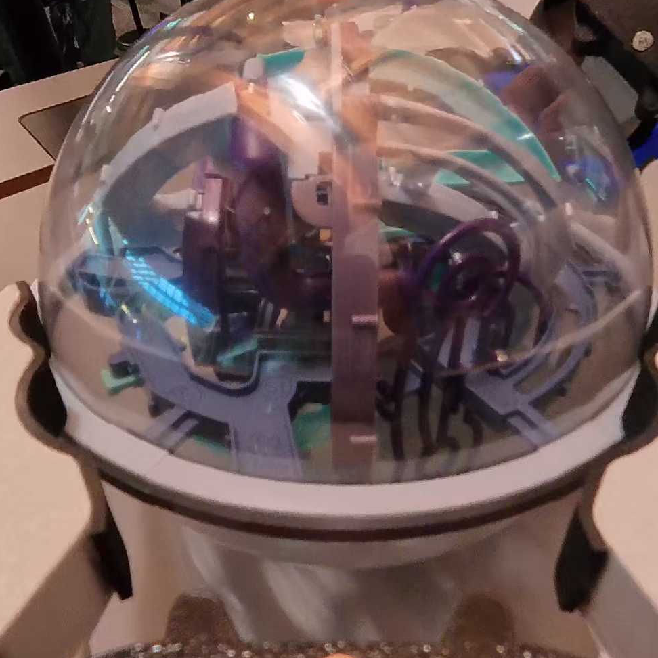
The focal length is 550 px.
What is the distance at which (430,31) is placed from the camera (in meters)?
0.111

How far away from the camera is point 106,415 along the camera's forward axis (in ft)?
0.350

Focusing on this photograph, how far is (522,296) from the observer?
103mm

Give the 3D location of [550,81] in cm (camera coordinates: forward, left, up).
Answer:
(11.3, -4.7, 5.3)

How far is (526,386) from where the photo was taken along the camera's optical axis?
4.09 inches

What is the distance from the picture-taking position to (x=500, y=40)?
114 mm

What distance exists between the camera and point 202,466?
0.333 ft

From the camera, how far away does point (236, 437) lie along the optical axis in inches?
3.95

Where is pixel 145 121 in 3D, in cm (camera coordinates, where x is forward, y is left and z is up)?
(10.8, 3.6, 4.1)

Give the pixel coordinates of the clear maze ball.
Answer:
(344,230)

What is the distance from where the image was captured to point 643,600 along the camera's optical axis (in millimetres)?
61
